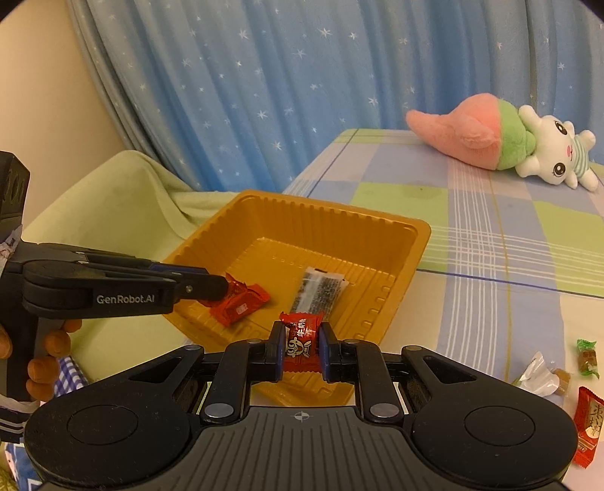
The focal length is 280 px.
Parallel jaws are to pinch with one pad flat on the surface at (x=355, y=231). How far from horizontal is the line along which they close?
17 degrees
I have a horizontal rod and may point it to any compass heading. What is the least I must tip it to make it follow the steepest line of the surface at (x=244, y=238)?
73 degrees
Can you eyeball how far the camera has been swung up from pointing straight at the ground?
50 degrees
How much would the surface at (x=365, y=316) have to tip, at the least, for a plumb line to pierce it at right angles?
3 degrees
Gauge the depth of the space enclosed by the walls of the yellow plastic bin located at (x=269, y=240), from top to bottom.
6.5 centimetres
